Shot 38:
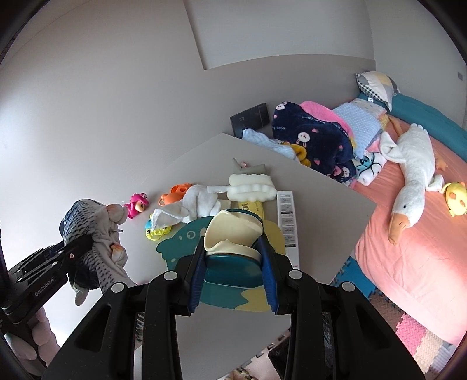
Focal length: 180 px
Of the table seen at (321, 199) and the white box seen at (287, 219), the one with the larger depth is the table.
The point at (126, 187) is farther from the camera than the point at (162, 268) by 187 mm.
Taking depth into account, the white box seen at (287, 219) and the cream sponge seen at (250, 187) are 80 mm apart.
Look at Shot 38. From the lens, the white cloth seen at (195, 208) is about 287 mm away.
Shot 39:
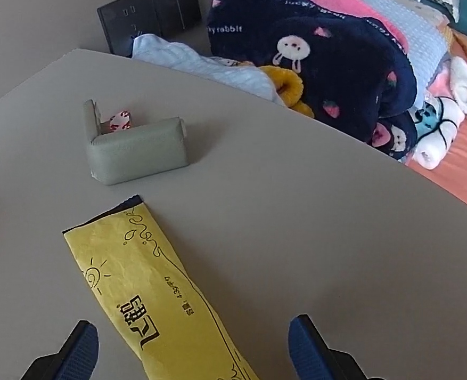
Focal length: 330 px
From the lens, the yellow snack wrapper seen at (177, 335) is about 109 mm away.
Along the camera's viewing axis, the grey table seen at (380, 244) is 153 mm out.
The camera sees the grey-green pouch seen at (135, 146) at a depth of 172 mm.
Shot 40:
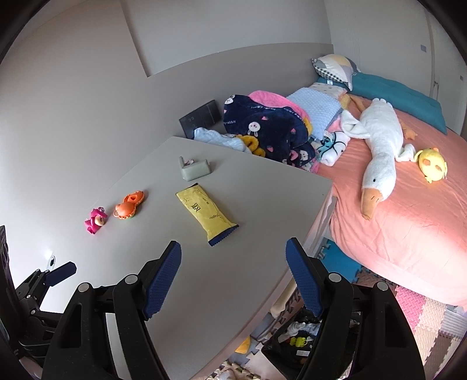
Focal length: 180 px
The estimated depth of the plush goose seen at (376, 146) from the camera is 575 mm.
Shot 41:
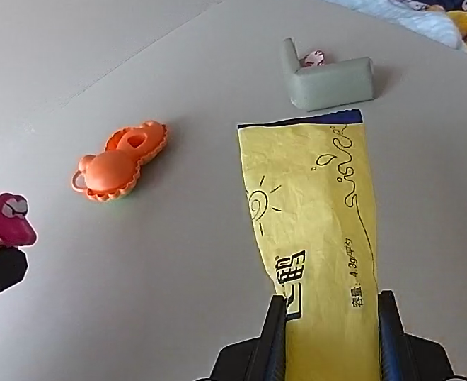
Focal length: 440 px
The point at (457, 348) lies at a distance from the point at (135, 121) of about 305 mm.
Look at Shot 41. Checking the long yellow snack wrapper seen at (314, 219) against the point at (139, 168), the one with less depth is the long yellow snack wrapper seen at (314, 219).
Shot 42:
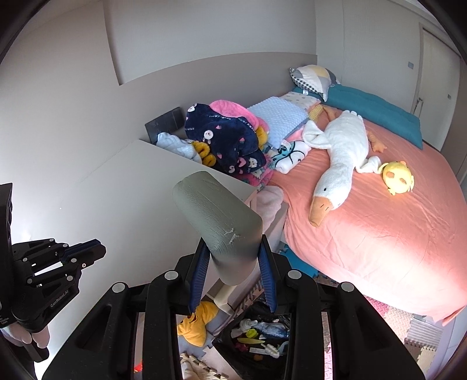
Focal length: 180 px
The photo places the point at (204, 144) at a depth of 568 mm.
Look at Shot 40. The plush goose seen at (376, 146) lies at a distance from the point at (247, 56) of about 702 mm.
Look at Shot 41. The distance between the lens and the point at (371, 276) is 112 mm.
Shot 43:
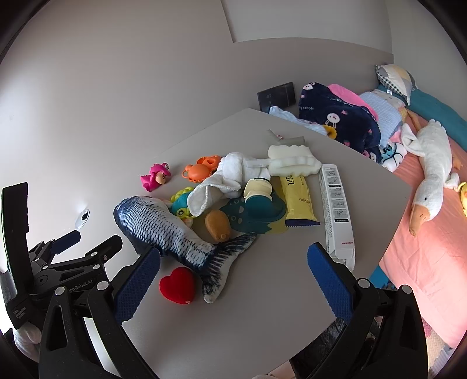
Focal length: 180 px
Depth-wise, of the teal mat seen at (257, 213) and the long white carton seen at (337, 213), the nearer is the long white carton.
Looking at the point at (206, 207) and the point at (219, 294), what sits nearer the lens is the point at (219, 294).
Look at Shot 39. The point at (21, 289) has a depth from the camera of 143 mm.
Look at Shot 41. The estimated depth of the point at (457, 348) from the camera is 166 mm.
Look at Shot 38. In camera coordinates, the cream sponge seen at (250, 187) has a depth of 290 mm.
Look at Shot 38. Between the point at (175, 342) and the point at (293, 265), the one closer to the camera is the point at (175, 342).
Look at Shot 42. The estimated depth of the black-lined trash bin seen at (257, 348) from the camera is 618 mm.
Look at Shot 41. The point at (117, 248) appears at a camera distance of 283 mm.
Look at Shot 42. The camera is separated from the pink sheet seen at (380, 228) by 537 mm.
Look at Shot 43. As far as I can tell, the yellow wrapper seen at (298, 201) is 223 mm from the camera.
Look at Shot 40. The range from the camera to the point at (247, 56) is 629 mm.
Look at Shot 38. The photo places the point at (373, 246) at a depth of 562 mm.
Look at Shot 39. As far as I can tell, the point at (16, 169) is 208 mm from the camera.
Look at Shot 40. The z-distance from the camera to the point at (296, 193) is 276 mm.
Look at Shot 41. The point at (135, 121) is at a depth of 371 mm.
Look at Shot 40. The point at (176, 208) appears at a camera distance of 315 mm.
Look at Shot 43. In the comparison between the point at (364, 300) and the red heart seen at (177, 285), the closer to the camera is the point at (364, 300).
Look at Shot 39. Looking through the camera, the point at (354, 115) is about 348 mm away.
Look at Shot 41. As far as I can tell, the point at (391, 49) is 316 mm from the camera.
